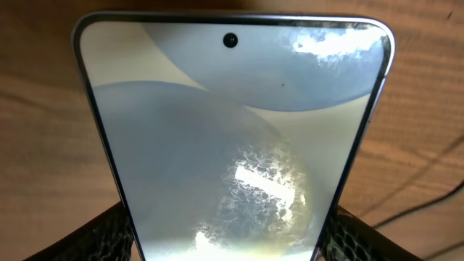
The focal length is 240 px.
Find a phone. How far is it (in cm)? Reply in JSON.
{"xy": [233, 95], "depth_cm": 6.1}
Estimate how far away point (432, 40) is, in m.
0.13
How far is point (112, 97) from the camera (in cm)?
6.2
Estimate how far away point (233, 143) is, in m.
0.07
